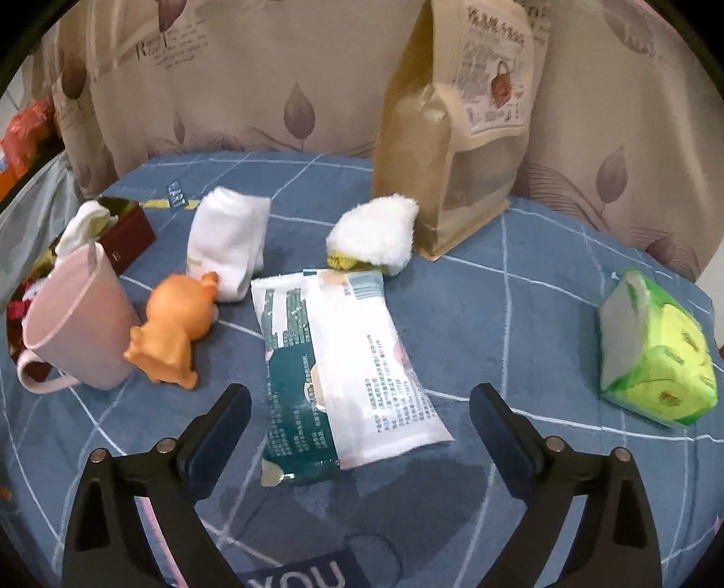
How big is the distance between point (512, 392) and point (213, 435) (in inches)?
6.45

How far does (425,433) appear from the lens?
120 mm

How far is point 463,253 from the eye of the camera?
0.231m

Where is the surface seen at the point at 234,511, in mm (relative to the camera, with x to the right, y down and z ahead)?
(-67, 110, 108)

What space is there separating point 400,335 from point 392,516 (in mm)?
112

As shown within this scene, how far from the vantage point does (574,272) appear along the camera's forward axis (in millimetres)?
219

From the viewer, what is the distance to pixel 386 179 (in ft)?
0.673

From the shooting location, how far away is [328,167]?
327 millimetres

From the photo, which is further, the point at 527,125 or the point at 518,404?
the point at 527,125

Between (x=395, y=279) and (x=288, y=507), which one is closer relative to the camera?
(x=288, y=507)

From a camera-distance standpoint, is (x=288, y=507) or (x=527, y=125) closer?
(x=288, y=507)

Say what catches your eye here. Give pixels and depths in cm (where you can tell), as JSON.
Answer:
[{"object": "folded white sock", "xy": [229, 242], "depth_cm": 17.2}, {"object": "tin", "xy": [129, 233], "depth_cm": 21.7}, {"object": "tan paper bag", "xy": [457, 131], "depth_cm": 14.2}, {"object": "green tissue pack", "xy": [661, 358]}, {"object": "orange toy", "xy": [174, 324], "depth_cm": 14.2}, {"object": "pink mug", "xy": [79, 319]}]

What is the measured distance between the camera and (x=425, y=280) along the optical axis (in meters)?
0.210

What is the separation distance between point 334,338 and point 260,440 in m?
0.073

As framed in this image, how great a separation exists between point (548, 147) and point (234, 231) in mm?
354

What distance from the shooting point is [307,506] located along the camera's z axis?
11.4 centimetres

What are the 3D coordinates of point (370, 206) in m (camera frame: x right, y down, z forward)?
(0.007, -0.069, 0.184)

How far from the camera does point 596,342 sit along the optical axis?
17.1 centimetres
